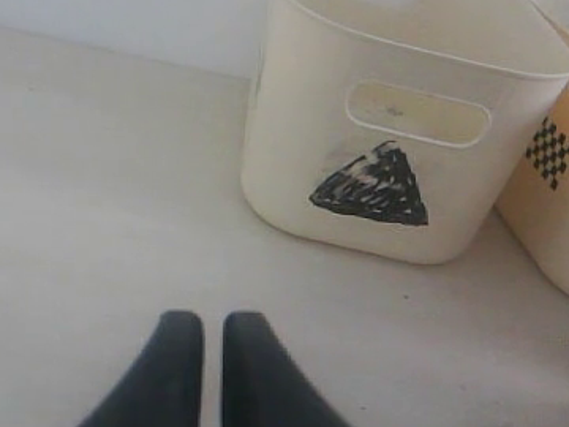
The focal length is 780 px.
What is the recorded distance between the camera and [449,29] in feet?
2.04

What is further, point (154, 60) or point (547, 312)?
point (154, 60)

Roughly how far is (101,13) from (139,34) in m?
0.04

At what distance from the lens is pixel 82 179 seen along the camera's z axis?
49.3 cm

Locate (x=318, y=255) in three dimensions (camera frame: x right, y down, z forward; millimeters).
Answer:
(21, 26, 492)

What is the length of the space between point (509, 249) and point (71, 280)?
0.31 meters

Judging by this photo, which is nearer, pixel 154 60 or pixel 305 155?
pixel 305 155

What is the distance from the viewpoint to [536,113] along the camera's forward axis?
0.45 m

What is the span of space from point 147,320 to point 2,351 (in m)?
0.07

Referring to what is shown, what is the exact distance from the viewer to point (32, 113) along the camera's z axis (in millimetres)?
546

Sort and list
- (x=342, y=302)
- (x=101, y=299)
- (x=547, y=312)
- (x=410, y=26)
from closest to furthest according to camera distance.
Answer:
(x=101, y=299)
(x=342, y=302)
(x=547, y=312)
(x=410, y=26)

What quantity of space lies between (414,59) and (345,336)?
0.503ft

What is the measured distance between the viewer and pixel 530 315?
1.639ft

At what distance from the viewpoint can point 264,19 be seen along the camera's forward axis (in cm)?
66.1

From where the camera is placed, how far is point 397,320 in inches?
18.06

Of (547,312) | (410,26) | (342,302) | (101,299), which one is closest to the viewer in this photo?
(101,299)

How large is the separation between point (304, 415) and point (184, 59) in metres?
0.62

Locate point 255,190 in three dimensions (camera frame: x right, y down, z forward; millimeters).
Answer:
(-19, -15, 496)

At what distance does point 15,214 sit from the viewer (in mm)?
445

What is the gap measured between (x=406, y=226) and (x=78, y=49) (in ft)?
1.11

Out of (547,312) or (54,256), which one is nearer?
(54,256)

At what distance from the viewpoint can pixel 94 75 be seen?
2.039ft

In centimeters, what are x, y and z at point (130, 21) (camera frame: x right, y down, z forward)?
(-13.2, -16.5, 65.6)
